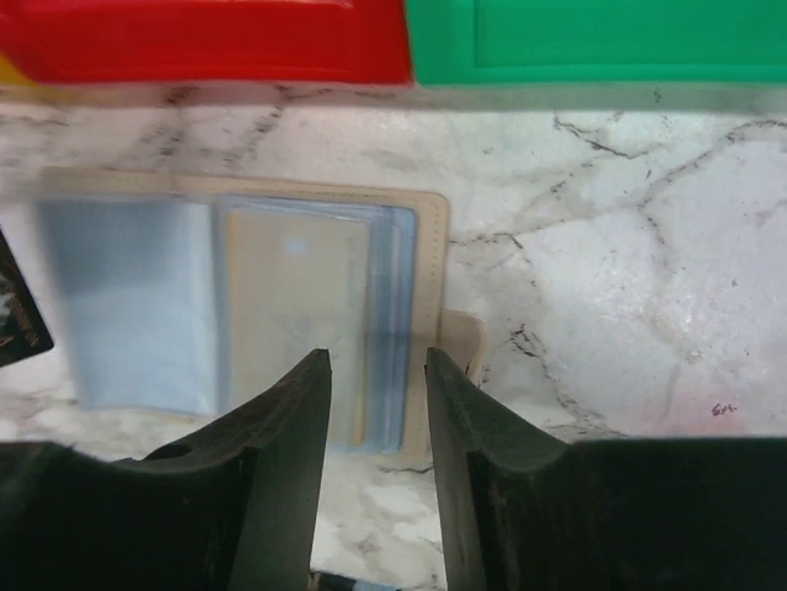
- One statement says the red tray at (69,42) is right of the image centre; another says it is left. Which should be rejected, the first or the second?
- The first.
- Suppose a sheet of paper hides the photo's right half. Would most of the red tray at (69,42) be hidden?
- No.
